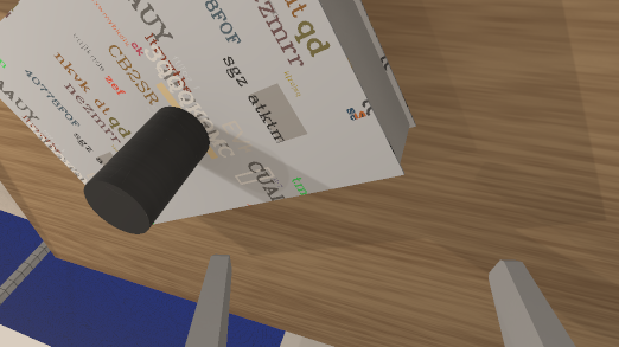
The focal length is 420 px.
> what's the side-to-side gap from the fingers to the book
[cm]
left 5.2
> lateral delta fingertips to the cylinder
[cm]
left 7.3
> From the jaws, how far left or right is the spot at <26, 29> in cm?
left 13.2
> How far are the gripper fingertips from the spot at <326, 264> in cm? Just the number.
14.8
> Ignoring left-right and up-down, how far ahead of the fingers along the gripper's pointing direction is the book in cm? Just the number.
7.2
> would 7 cm of forward travel leave the gripper short of the cylinder
Yes or no?
no
> Teleop check — nudging the hand 4 cm forward, would it still be short of the spot at <26, 29>? Yes or no?
yes
